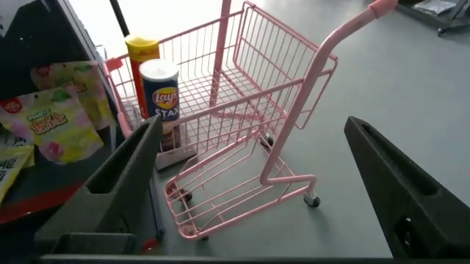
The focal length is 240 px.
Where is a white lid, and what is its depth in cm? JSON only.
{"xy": [158, 70], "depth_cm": 43.0}
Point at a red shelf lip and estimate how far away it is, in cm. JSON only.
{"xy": [48, 200], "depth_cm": 62.5}
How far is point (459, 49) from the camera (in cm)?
205.1
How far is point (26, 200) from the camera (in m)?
0.60
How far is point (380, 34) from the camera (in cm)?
221.0
